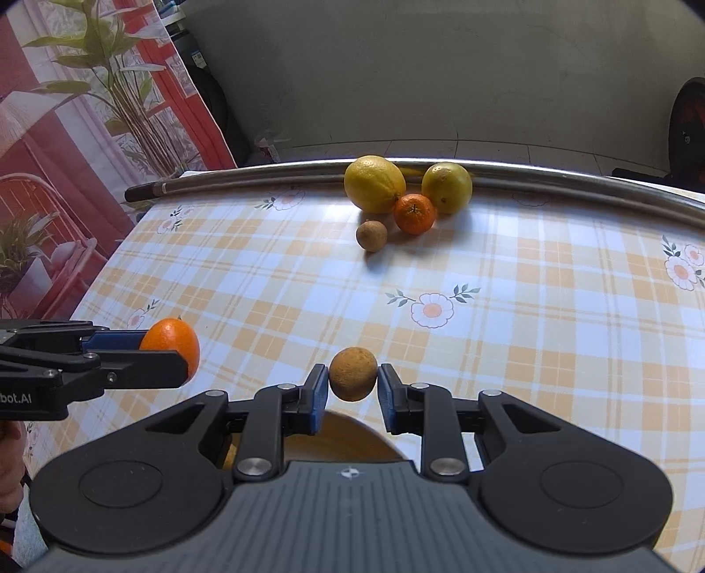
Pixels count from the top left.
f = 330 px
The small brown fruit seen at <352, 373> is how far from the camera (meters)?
0.129

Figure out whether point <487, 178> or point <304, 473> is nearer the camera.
point <304, 473>

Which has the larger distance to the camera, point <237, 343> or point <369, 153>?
point <369, 153>

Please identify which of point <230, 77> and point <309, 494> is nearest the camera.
point <309, 494>

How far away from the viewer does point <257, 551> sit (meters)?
0.035

